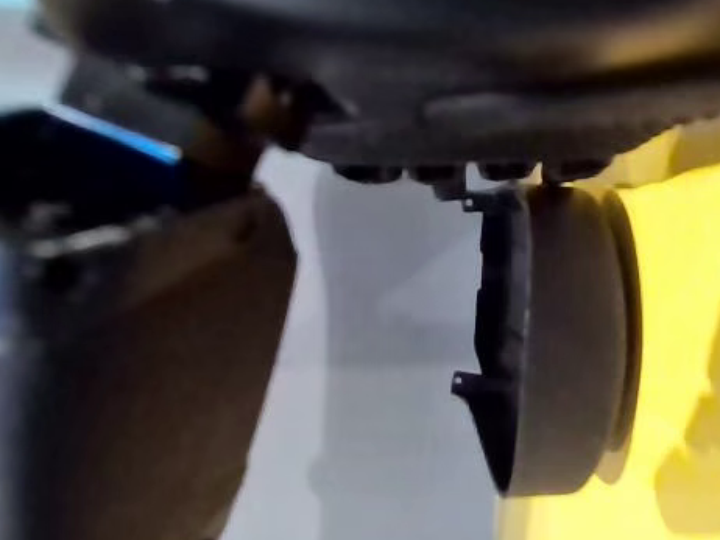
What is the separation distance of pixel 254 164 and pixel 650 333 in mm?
126

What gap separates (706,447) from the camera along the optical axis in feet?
0.35

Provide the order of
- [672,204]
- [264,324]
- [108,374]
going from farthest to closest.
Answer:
[672,204]
[264,324]
[108,374]

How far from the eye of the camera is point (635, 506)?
14.1 centimetres

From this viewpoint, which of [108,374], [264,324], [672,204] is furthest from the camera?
[672,204]

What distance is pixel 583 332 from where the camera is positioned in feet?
0.46

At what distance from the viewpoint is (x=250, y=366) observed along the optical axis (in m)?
0.07

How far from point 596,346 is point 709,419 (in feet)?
0.12

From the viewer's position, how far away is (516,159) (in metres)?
0.08

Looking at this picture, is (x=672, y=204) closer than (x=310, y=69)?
No

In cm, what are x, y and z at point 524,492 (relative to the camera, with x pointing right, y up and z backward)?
(5.3, -7.3, -14.9)

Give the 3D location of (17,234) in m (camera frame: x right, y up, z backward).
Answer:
(-0.029, 0.003, -0.044)

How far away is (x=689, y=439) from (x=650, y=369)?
2.3 cm

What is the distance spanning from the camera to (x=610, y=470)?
156 millimetres

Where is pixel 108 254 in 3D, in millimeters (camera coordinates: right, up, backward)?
(-23, 1, -46)

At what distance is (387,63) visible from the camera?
5.2cm

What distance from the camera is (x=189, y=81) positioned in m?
0.06

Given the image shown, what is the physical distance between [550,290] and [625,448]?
2.31 inches

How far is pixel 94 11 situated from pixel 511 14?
4.4 centimetres

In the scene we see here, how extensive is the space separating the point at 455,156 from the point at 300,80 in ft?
0.10

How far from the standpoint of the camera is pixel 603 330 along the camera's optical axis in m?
0.14

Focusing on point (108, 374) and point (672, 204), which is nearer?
point (108, 374)
